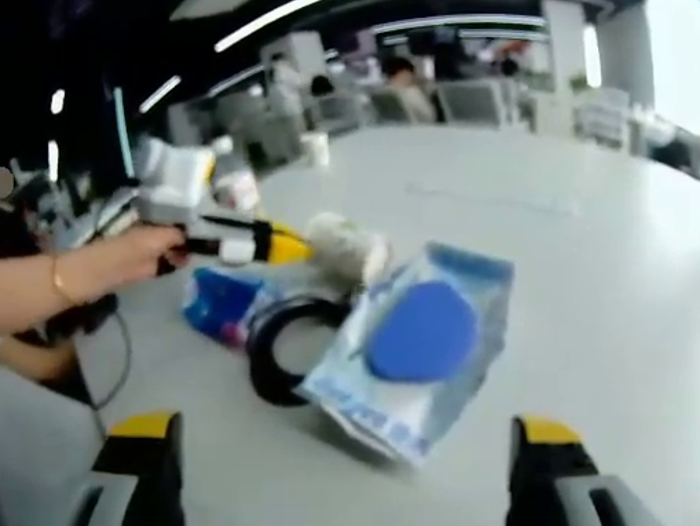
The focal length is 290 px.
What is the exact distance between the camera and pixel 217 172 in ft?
1.314

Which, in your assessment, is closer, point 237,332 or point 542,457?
point 542,457

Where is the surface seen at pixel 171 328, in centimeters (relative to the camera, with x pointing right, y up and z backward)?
(-23.7, -8.2, -32.9)

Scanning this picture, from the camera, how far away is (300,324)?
0.286m

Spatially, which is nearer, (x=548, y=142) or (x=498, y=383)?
(x=498, y=383)

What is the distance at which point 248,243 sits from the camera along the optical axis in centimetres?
26.6

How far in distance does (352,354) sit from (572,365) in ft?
0.619

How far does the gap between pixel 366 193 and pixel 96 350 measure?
21.62 inches

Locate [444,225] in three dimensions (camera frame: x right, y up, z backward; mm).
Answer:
(131, 54, -388)

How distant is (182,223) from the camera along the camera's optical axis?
23.4 cm

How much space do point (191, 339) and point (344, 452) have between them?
0.754 feet

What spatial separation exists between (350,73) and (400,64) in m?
1.521

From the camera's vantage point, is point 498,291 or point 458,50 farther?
point 458,50

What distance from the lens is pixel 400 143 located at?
794 mm

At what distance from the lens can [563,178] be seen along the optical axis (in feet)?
1.506

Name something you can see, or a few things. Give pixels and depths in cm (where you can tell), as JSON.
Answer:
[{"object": "round white table", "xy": [631, 296]}, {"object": "blue packet", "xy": [219, 306], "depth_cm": 32.3}, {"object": "cup", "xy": [350, 247], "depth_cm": 29.4}]

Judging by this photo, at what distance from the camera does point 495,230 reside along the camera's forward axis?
35.5 cm

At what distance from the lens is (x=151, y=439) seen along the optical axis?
0.065 meters
